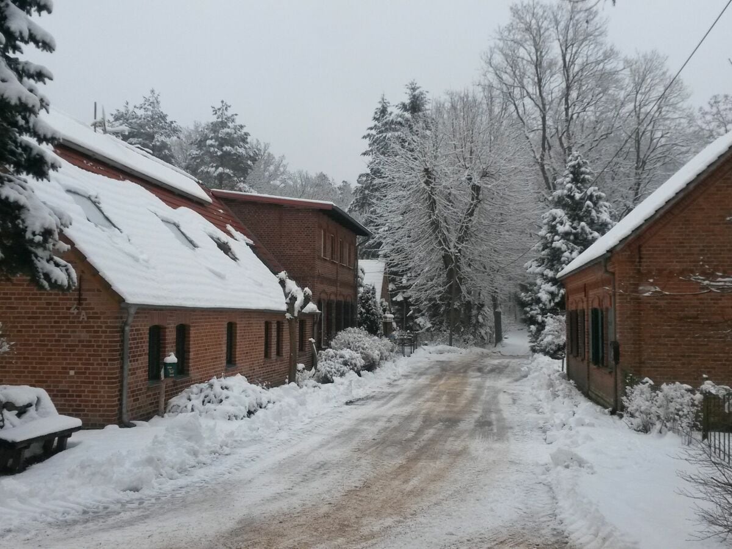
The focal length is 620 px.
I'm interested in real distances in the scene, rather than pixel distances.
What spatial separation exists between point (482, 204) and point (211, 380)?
28.2 meters

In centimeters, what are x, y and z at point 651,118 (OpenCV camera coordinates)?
(1686, -920, 3659)

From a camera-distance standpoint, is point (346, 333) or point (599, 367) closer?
point (599, 367)

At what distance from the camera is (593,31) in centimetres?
3741

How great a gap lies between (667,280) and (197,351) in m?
10.3

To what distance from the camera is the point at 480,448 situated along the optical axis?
1113 centimetres

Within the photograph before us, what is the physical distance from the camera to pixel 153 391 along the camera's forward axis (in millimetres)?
12297

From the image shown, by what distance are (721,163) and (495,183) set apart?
1013 inches

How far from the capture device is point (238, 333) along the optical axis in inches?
653

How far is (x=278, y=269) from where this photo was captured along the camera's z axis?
2423cm

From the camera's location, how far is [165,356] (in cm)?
1281

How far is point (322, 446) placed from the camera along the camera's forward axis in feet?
36.4

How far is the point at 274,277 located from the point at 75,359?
36.0 ft

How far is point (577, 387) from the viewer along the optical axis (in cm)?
1873

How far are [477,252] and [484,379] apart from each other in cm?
1649

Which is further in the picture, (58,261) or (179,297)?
(179,297)

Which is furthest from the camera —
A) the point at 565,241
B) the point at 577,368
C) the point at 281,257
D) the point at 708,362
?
the point at 565,241

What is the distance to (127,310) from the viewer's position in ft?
36.8

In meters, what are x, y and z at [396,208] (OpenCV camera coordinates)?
(2.03, -4.36, 40.88)

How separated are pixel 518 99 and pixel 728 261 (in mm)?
33155

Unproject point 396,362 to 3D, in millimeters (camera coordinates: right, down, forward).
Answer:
(1388, 4051, 28500)

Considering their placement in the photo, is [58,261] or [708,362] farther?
[708,362]

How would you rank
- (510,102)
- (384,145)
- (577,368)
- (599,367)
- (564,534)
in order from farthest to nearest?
(384,145)
(510,102)
(577,368)
(599,367)
(564,534)
